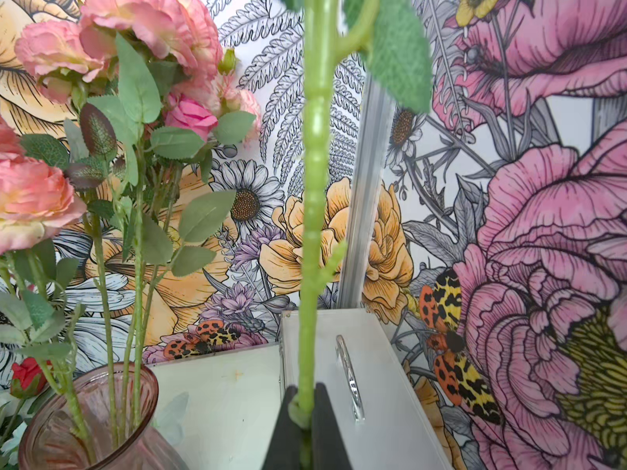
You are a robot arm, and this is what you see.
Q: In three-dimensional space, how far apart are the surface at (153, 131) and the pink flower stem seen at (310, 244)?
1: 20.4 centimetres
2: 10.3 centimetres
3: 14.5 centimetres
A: 1
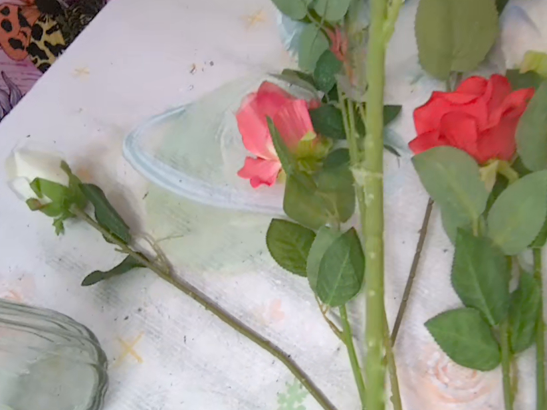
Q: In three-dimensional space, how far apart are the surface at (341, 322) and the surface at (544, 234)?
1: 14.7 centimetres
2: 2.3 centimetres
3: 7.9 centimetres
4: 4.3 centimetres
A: 1
